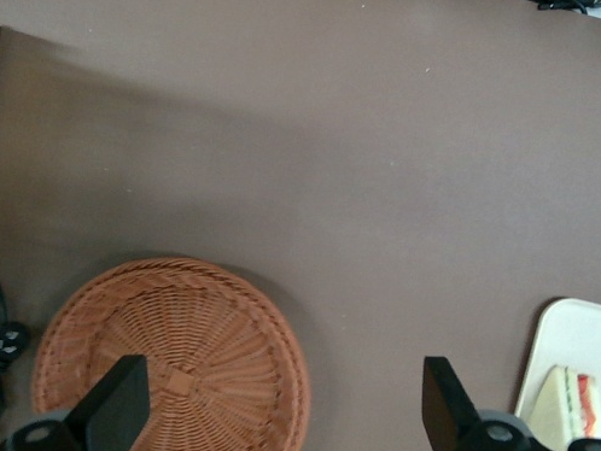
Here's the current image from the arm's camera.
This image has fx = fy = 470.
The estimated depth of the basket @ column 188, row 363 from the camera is fifty-four centimetres.
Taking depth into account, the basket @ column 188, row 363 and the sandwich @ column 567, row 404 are forty-two centimetres apart.
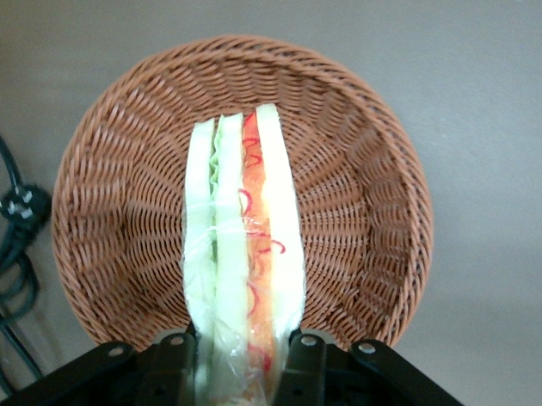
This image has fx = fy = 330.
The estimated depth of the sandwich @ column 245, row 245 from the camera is thirteen centimetres.
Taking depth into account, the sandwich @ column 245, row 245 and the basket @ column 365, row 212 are eighteen centimetres apart.
